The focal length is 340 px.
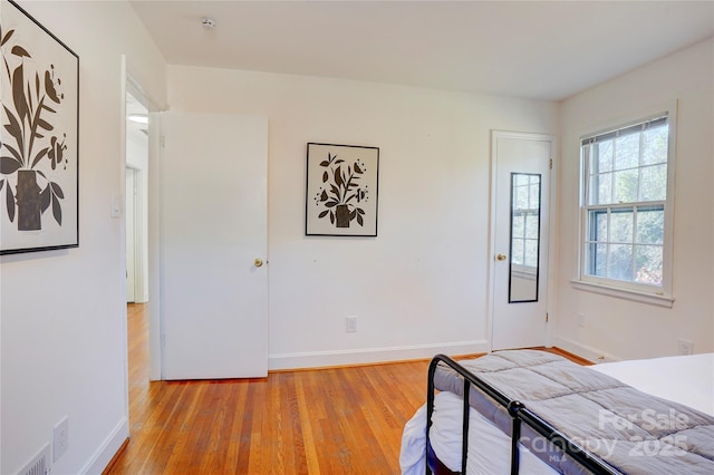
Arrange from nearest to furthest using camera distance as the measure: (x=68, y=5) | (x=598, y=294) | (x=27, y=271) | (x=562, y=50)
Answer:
(x=27, y=271), (x=68, y=5), (x=562, y=50), (x=598, y=294)

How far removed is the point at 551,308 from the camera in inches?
132

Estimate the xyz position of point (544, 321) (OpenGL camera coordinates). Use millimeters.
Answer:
(1875, -840, -3359)

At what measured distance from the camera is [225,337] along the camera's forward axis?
2.58 meters

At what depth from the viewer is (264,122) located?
101 inches

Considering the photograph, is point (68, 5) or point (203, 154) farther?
point (203, 154)

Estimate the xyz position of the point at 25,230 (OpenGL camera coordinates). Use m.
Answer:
(-1.09, 0.02, -1.11)

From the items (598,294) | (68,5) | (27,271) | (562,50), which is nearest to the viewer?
(27,271)

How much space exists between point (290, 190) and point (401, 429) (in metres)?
1.89

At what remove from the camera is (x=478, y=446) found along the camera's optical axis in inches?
40.3

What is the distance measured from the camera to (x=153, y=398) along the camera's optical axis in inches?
90.0

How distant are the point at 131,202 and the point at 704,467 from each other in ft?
18.8

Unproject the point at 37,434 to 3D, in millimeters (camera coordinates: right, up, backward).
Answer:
(-1125, -693, -1186)

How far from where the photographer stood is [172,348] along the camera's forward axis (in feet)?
8.30

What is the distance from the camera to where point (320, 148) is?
9.16ft

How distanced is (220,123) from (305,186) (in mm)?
784

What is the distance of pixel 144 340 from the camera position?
3.43 metres

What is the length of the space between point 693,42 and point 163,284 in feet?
13.3

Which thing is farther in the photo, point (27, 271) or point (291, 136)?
point (291, 136)

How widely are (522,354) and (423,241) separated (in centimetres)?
174

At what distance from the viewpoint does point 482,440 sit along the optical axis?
3.32 ft

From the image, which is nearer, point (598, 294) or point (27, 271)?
point (27, 271)

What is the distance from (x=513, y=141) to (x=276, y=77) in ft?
7.32
